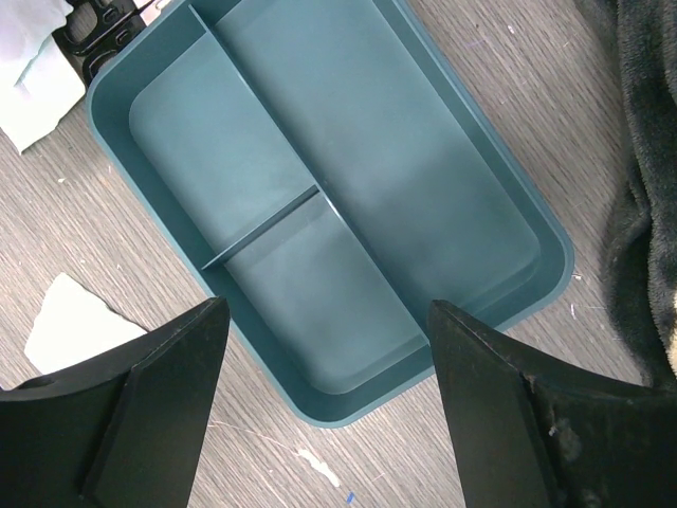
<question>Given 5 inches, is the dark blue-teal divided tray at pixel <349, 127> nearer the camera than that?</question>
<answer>No</answer>
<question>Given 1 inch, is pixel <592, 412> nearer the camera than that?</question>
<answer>No</answer>
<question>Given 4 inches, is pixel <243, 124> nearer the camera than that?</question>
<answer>No</answer>
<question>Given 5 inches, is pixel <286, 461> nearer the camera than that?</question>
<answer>No</answer>
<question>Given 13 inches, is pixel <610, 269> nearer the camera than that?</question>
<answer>Yes</answer>
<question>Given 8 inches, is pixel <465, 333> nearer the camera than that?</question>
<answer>Yes</answer>
